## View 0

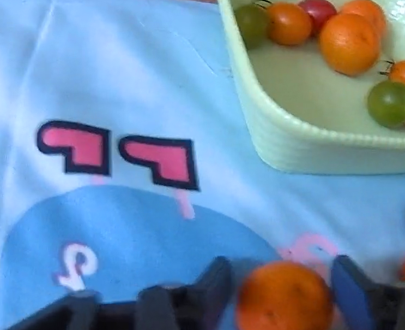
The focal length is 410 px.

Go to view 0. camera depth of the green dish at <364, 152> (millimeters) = 166
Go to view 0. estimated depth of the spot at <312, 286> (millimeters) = 137
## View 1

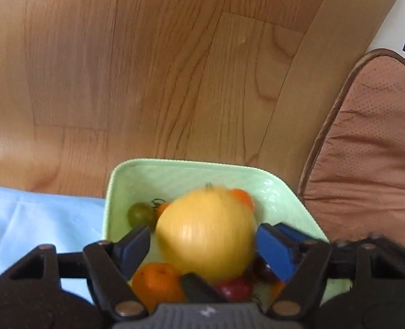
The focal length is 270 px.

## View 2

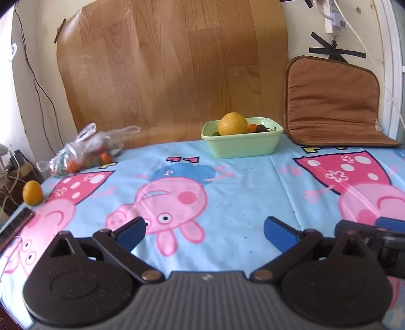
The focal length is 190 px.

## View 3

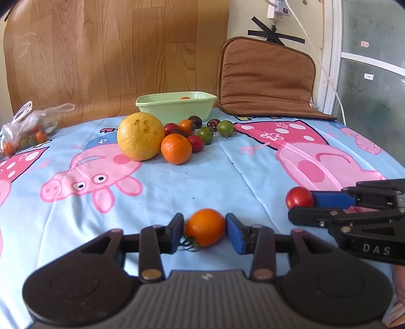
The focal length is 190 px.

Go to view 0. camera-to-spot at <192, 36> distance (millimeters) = 243
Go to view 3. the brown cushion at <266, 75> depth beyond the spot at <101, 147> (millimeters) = 232
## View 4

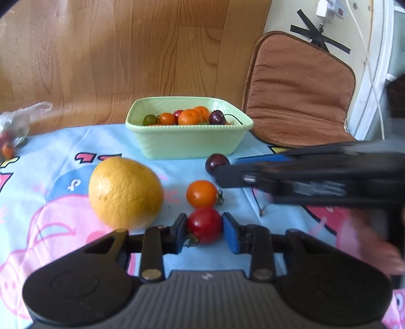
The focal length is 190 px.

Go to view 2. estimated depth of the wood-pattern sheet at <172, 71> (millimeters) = 464
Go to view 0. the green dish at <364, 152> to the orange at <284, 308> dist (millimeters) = 78
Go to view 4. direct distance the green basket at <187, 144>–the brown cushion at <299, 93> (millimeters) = 343
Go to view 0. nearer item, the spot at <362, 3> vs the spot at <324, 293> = spot at <324, 293>
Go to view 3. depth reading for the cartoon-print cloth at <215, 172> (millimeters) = 228
